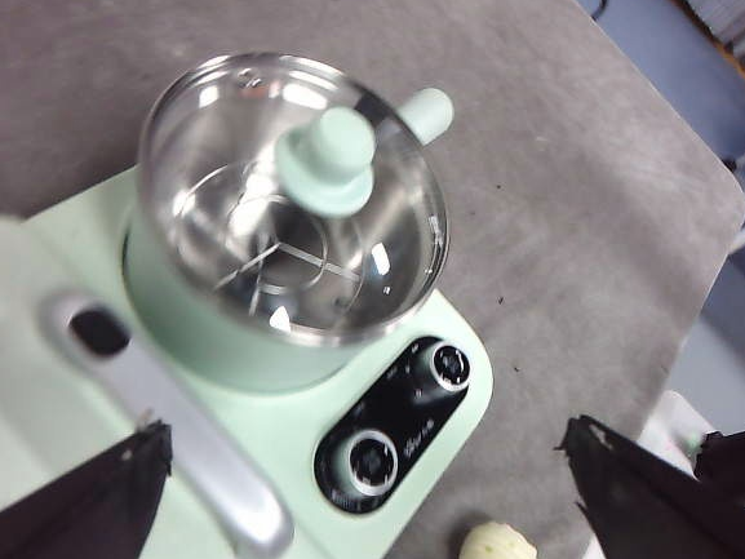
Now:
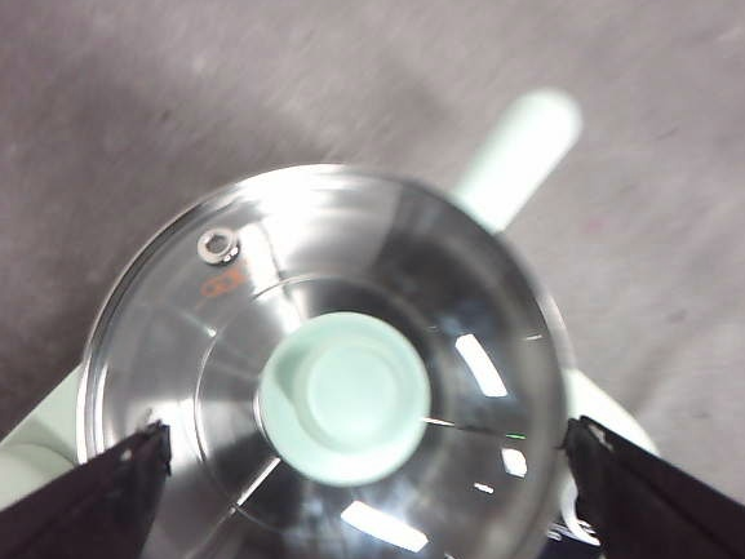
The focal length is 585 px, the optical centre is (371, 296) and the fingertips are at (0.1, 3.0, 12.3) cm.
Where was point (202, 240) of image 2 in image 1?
[237, 72]
